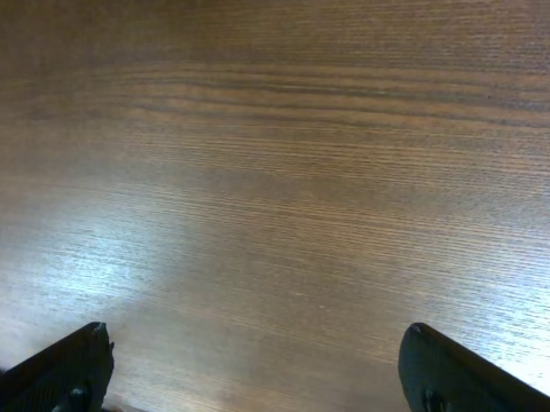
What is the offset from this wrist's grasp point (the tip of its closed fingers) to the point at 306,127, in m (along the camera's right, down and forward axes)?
(0.027, -0.089, 0.167)

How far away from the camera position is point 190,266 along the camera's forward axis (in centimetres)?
31.7

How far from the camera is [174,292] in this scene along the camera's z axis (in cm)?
32.8

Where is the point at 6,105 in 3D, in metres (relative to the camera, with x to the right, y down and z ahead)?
(-0.254, -0.095, 0.335)

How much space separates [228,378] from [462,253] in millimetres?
223

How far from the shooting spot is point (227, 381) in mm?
335

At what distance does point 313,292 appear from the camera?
0.952 feet

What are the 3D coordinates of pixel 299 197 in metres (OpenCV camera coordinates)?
(0.018, -0.006, 0.275)

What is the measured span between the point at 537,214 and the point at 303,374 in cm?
20.8

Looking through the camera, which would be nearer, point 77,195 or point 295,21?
point 295,21

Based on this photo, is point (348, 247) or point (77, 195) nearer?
point (348, 247)

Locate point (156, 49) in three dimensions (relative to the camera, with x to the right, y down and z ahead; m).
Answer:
(-0.091, -0.120, 0.279)

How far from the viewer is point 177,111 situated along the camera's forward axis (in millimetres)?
287

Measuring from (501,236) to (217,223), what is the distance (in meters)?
0.199

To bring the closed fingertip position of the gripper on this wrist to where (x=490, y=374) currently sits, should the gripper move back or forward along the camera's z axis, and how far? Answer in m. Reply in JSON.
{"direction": "back", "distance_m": 0.028}

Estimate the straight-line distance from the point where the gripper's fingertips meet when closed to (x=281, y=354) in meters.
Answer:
0.235

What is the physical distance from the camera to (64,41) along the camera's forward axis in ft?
0.987

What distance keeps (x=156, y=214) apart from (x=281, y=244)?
4.41 inches

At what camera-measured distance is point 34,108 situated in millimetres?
326

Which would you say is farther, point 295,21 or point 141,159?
point 141,159

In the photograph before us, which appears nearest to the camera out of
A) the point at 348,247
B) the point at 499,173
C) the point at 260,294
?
the point at 499,173

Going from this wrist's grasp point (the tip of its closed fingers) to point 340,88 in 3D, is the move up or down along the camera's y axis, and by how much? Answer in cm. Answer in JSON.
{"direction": "up", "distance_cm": 11.3}

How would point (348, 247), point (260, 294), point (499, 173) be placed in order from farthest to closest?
point (260, 294)
point (348, 247)
point (499, 173)

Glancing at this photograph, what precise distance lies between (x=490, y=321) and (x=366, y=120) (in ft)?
0.525

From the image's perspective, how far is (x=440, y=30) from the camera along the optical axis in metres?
0.226

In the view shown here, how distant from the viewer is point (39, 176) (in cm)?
34.3

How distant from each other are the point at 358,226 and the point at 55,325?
1.105 feet
